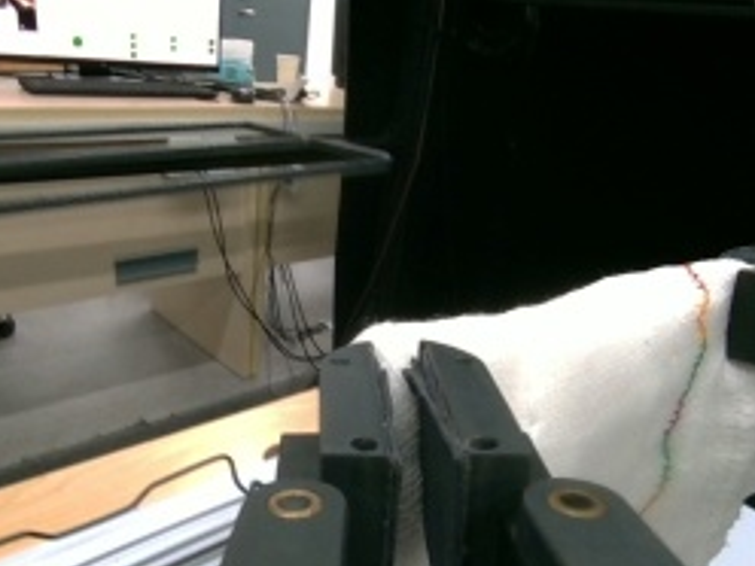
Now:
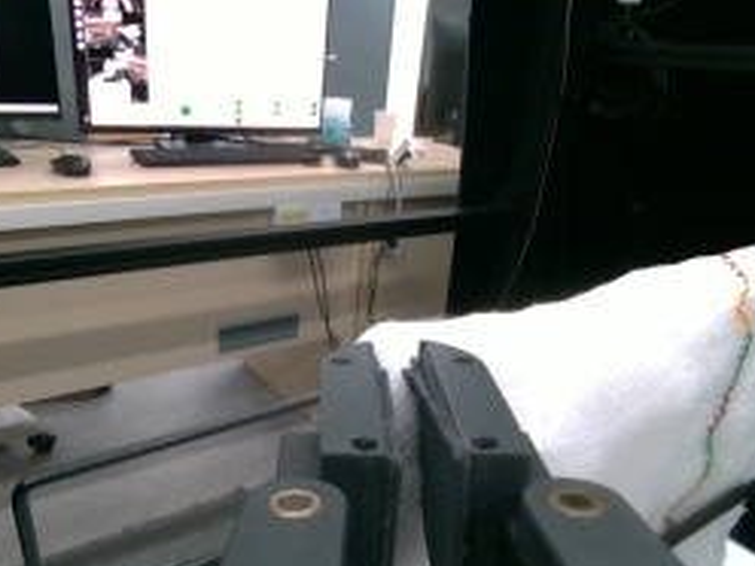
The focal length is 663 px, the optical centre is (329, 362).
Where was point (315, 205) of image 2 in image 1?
[207, 138]
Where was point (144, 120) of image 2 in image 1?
[33, 49]
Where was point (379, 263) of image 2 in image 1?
[275, 200]
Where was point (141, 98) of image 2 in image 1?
[29, 26]
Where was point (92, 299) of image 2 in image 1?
out of view
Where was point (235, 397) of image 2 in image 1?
[142, 339]
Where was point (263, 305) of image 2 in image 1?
[160, 239]
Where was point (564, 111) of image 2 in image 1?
[443, 47]
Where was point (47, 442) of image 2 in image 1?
out of view
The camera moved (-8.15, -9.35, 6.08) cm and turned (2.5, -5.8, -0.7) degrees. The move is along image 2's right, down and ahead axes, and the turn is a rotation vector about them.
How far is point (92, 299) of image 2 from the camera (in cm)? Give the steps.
Match in image 1: out of view, so can't triangulate
Estimated depth ≈ 130.3 cm
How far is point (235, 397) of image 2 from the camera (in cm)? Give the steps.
Match in image 1: (142, 339)
Lens distortion: small
With the camera's turn undone = (142, 339) rotated by (-2.5, 5.8, 0.7) degrees = (213, 366)
Shift in y = 366 − 397 = -31 px
Pixels from centre = 366 − 362 = 4 px
Depth = (focal length × move down − pixels from centre × move ahead) / shift = (663 × (-9.35) − 4 × 6.08) / (-31) = (-6199.05 − 24.32) / (-31) = -6223.37 / (-31) = 200.8 cm
